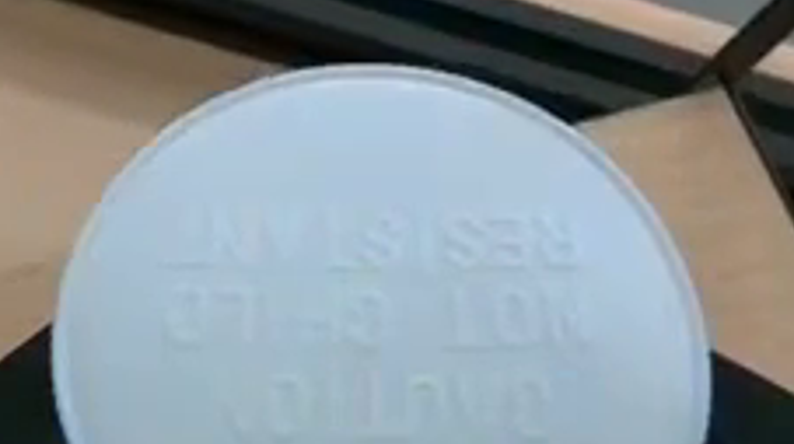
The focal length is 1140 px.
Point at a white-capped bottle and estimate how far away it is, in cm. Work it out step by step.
Position in the image: (383, 372)
Endpoints: (54, 379), (708, 379)
Apparent size = 708 - 54 = 654 px
Physical size ≈ 4.1 cm
Depth = focal length * physical size / apparent size = 1140 * 4.1 / 654 = 7.1 cm
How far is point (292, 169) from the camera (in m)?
0.08
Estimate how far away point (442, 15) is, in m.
0.22
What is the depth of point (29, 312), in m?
0.16
